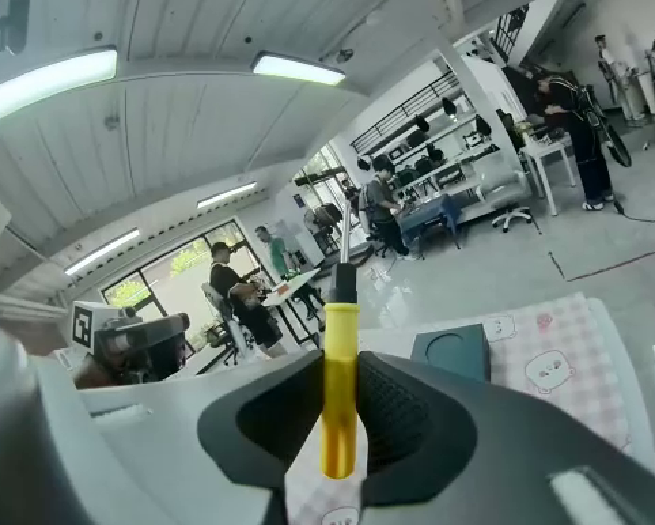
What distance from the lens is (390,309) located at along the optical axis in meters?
2.223

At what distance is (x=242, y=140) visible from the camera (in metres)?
2.723

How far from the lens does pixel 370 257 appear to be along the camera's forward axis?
433.8cm

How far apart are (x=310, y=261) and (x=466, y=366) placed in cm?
559.2

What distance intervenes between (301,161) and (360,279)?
2.942 m

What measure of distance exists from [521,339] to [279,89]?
3.007m

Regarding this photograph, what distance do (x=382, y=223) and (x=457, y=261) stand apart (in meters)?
1.159

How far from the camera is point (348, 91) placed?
97.77 inches

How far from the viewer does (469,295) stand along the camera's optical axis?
157.0 cm

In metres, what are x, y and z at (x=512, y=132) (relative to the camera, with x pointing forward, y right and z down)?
(2.306, 3.097, -2.187)

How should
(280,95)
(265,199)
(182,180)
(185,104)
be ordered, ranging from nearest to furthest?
1. (185,104)
2. (280,95)
3. (182,180)
4. (265,199)

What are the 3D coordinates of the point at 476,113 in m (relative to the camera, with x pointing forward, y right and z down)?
(1.849, 1.853, -1.883)

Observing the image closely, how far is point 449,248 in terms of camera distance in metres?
2.543

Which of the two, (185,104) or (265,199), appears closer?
(185,104)

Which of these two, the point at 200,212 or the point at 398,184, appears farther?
the point at 200,212

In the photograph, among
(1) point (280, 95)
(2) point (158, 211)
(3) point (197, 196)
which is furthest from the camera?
(3) point (197, 196)

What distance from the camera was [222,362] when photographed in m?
3.925

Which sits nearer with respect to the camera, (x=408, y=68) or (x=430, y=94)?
(x=408, y=68)

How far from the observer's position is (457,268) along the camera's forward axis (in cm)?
203.0

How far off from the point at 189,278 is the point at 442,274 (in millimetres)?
5107

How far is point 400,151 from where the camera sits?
9.110ft

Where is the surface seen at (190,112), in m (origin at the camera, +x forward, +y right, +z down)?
(1.603, -1.421, -1.499)

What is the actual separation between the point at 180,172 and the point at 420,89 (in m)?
8.873
